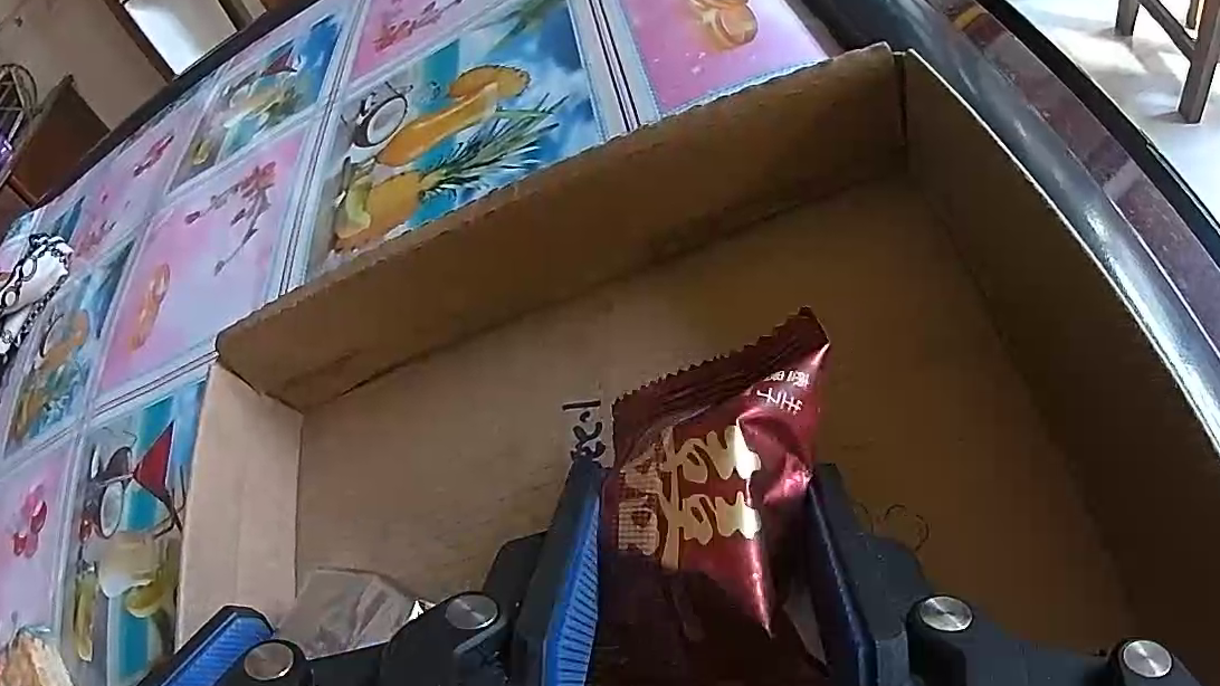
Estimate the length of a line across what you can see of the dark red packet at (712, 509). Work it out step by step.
Real size ~ 3.2 cm
Edge pixels: (603, 509), (801, 509)
Size in pixels = 801 - 603 = 198 px
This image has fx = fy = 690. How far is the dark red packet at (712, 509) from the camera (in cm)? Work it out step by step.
Depth = focal length * real size / size in pixels = 690 * 3.2 / 198 = 11.2 cm
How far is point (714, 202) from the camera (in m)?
0.16
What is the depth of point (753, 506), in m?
0.10
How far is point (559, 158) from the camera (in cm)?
22.2
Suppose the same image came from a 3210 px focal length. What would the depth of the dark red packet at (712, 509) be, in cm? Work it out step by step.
Depth = focal length * real size / size in pixels = 3210 * 3.2 / 198 = 51.9 cm
